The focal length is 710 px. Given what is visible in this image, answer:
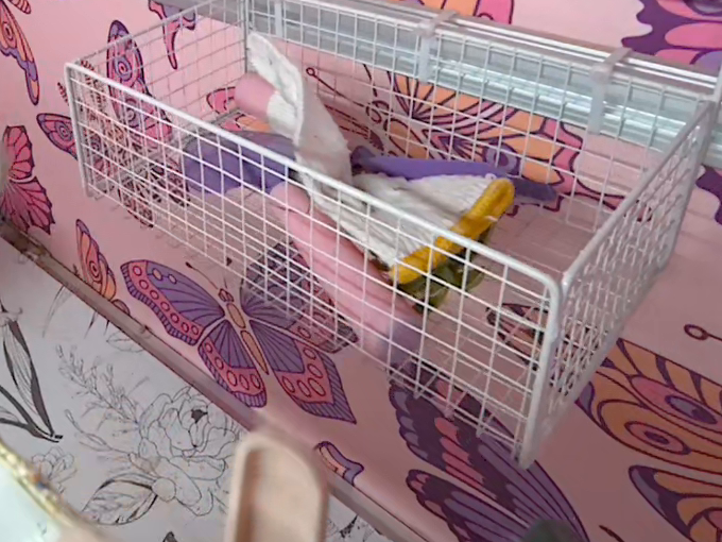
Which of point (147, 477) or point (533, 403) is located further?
point (147, 477)

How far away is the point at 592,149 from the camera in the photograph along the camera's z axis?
16.91 inches

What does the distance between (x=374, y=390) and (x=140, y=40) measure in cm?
33.9

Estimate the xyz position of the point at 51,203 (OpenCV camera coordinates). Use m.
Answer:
(-0.381, -0.074, 0.823)

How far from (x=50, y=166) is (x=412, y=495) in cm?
50.3

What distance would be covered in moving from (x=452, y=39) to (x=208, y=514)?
432 mm

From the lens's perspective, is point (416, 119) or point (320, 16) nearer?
point (320, 16)

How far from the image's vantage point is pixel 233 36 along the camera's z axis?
21.20 inches

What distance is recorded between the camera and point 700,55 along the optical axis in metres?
0.38

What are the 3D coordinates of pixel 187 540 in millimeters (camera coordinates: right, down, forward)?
(-150, 207, 615)

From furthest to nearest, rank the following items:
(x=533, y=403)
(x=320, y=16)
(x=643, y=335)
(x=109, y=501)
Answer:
(x=109, y=501), (x=643, y=335), (x=320, y=16), (x=533, y=403)

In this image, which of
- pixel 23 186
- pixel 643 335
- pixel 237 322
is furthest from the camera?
pixel 23 186

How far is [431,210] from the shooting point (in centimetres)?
32.9

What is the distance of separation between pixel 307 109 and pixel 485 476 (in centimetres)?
33.8

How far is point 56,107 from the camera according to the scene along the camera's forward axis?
0.72 meters

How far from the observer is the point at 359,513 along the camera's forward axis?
66.0 centimetres

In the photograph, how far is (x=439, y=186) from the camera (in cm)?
34.2

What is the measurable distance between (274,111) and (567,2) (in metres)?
0.16

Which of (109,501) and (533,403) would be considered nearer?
(533,403)

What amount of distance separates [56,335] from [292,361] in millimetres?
285

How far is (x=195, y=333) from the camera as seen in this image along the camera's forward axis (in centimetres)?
75.2

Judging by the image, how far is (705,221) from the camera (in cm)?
42.0

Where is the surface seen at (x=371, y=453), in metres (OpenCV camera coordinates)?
(-0.001, 0.141, 0.667)
